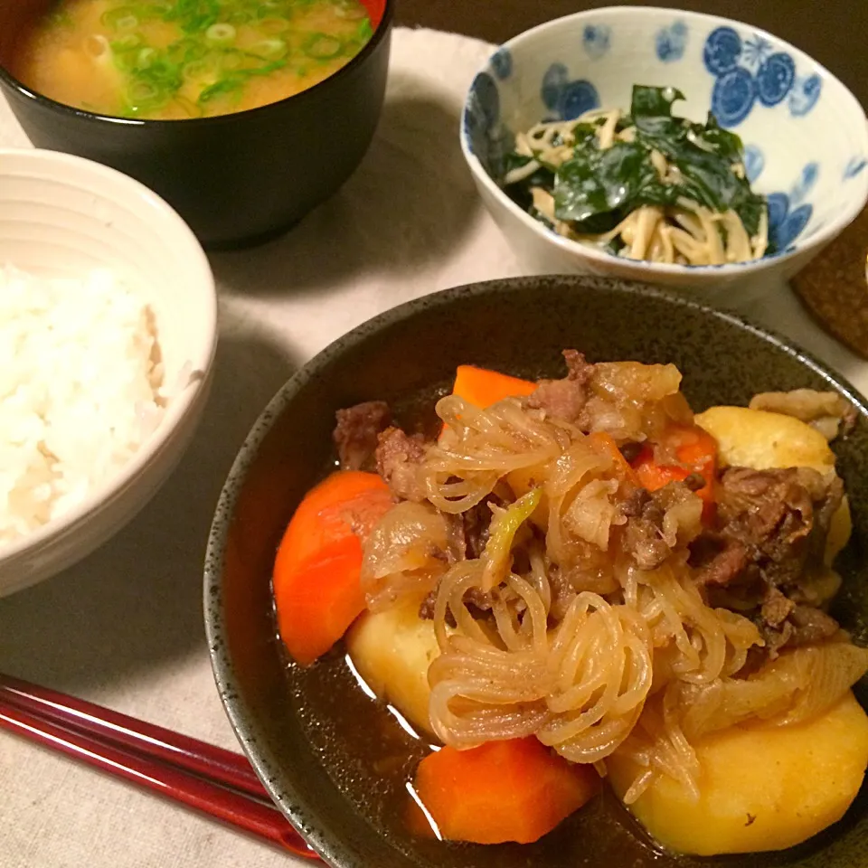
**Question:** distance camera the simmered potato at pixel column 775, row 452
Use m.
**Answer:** The camera is 0.317 m from the simmered potato at pixel column 775, row 452.

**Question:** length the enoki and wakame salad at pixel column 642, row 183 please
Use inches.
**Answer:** 3.0 in end to end.

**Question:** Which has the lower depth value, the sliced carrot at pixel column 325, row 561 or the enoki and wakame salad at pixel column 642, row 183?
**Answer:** The sliced carrot is nearer the lens.

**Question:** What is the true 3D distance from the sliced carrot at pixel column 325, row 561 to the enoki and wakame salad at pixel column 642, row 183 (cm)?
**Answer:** 15.2 cm or so.

